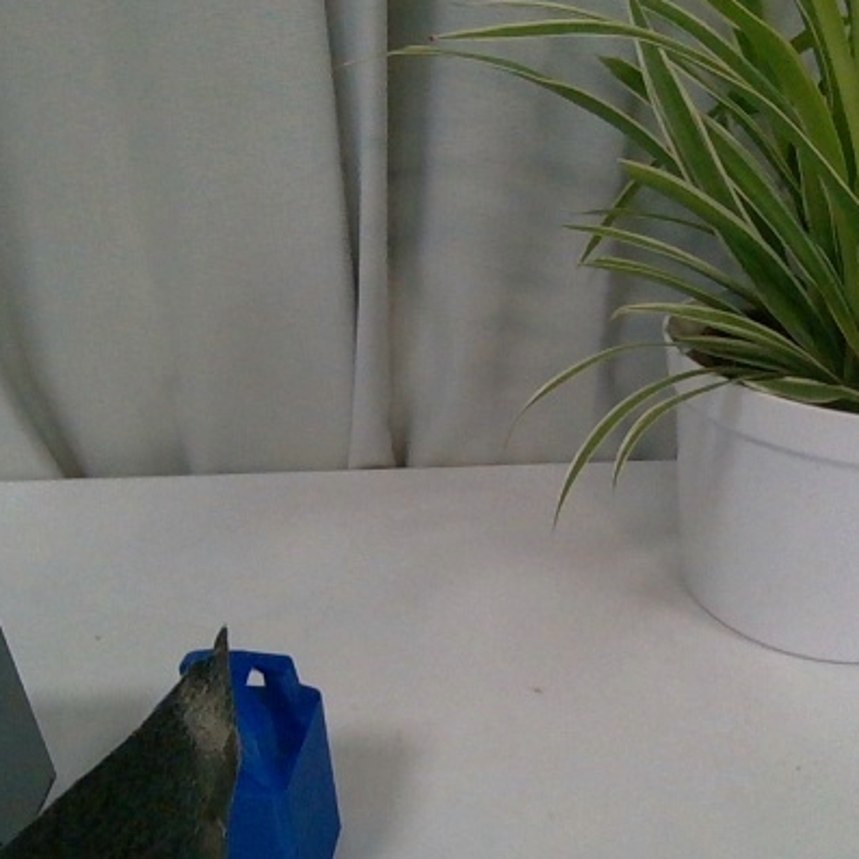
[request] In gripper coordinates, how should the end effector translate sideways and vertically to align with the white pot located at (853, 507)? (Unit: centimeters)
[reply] 13.0 centimeters right, 9.9 centimeters down.
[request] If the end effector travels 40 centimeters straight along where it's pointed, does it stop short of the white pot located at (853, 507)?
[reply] Nope.
